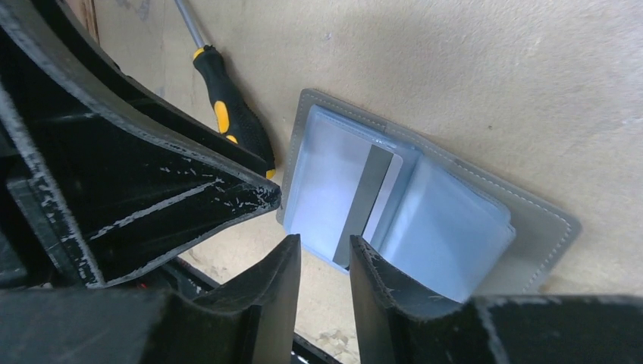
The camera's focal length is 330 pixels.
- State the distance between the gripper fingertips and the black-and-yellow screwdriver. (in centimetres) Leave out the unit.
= 10.8
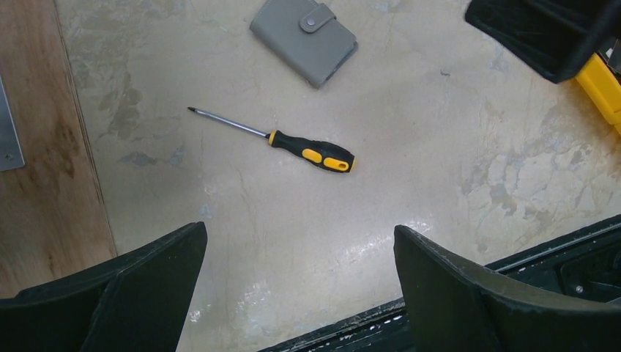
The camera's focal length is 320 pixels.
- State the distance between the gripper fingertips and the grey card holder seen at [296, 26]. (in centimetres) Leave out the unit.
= 28.6
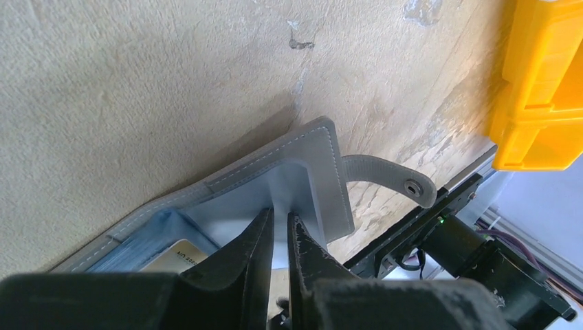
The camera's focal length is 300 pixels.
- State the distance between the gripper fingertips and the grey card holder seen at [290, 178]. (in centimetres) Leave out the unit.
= 2.2
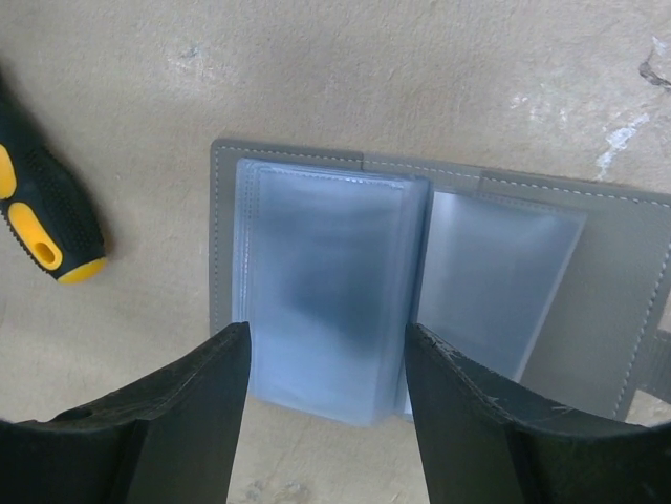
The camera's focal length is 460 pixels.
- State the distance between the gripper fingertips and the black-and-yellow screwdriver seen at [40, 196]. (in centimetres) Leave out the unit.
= 12.4
